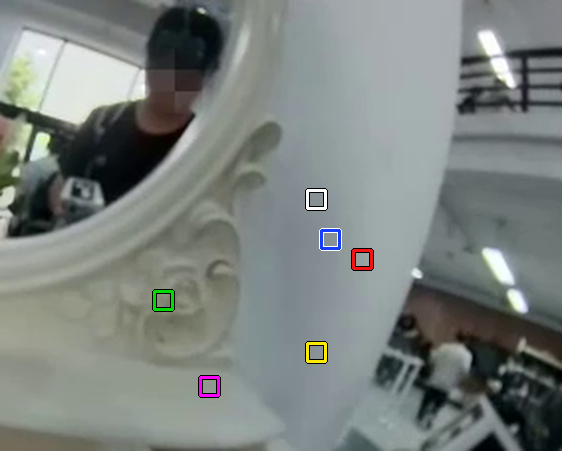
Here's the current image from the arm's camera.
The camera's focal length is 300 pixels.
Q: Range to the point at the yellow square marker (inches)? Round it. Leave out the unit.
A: 21
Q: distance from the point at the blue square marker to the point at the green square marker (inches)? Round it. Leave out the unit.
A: 12
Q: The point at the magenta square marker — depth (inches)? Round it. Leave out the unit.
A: 12
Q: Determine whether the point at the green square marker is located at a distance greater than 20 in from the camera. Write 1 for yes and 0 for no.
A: 0
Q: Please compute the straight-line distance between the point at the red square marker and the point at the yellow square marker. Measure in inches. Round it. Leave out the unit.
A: 8
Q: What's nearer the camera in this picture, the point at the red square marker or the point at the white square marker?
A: point at the white square marker
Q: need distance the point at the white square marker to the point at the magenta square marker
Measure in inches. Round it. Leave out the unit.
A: 13
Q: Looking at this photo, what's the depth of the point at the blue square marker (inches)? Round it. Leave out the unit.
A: 21
